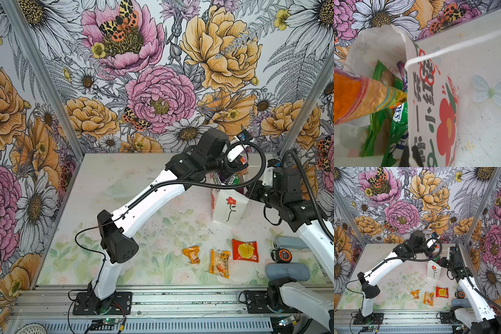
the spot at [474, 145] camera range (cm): 27.8
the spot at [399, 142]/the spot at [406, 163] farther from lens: spot at [399, 142]
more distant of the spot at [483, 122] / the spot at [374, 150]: spot at [483, 122]
